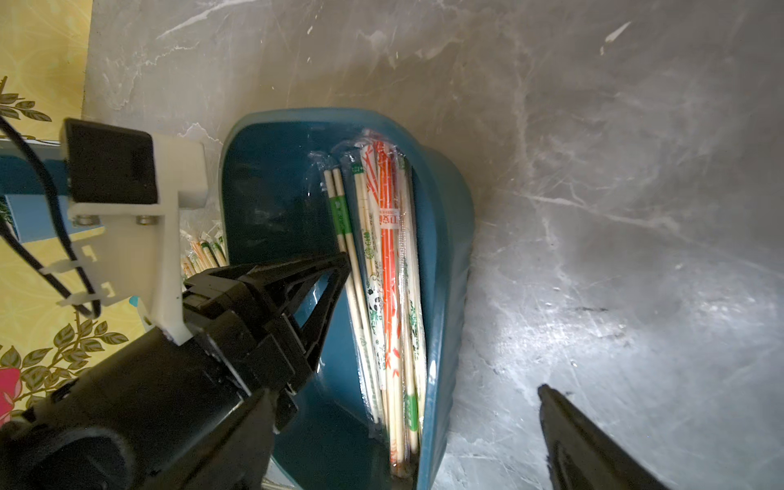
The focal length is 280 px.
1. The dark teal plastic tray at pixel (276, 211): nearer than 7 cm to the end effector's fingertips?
No
